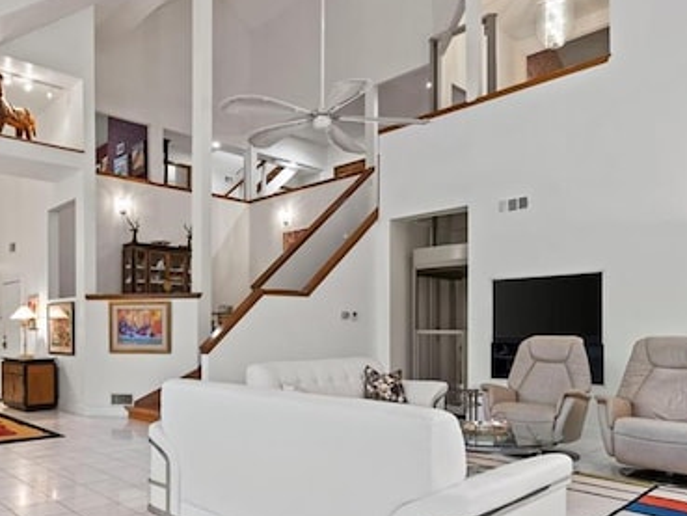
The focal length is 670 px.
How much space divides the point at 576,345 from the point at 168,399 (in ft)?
13.1

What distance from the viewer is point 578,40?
10.3m

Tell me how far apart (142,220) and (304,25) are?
4935 mm

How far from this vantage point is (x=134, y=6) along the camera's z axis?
1052 cm

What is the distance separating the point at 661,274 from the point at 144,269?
24.3 ft

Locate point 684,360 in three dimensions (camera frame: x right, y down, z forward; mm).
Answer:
(2670, 797, 5684)

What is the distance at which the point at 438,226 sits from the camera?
9.03 metres

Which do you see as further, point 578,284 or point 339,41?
point 339,41

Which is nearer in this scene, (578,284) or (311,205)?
(578,284)

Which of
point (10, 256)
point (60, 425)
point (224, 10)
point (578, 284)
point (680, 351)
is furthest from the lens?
point (224, 10)

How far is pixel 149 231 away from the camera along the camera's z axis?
1077 centimetres

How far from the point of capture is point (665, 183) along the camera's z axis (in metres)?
6.21

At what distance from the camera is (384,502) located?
2784 mm

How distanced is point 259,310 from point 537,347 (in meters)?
2.98

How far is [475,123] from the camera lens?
760 cm

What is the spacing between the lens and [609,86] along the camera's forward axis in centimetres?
656

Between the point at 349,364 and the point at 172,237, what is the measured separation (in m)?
5.95

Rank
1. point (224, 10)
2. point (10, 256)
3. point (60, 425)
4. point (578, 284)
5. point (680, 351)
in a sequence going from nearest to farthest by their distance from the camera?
point (680, 351) → point (578, 284) → point (60, 425) → point (10, 256) → point (224, 10)

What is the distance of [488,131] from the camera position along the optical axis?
7468 millimetres

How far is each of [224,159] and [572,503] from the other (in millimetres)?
11398

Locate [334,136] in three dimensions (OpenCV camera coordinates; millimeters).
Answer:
(-107, -1251, 6841)

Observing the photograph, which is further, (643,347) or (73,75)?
(73,75)

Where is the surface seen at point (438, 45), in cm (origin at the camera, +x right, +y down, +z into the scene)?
(138, -314, 989)
